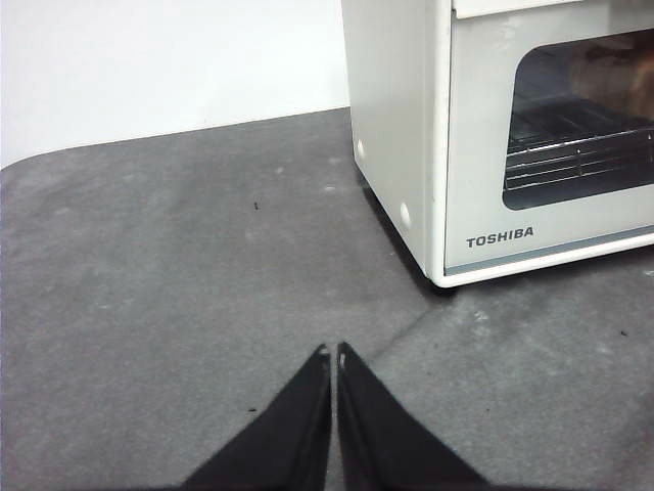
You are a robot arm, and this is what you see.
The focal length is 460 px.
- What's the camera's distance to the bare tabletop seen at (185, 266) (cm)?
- 37.9cm
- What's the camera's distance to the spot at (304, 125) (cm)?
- 64.9cm
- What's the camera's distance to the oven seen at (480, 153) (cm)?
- 24.0cm
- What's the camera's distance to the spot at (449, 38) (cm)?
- 20.5cm
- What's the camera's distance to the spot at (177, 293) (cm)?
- 35.0cm
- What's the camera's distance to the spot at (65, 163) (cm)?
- 62.1cm
